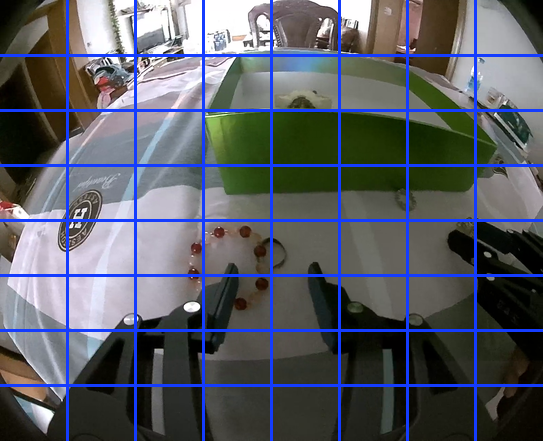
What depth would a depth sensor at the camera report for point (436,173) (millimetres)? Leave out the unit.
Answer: 145
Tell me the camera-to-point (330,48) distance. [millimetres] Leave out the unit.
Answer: 757
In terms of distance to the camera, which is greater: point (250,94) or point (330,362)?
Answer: point (250,94)
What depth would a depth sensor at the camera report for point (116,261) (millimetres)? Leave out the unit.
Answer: 131
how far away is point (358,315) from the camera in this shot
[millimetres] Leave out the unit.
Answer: 69
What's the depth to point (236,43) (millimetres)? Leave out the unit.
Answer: 3745
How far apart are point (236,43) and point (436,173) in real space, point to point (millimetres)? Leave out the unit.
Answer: 5558
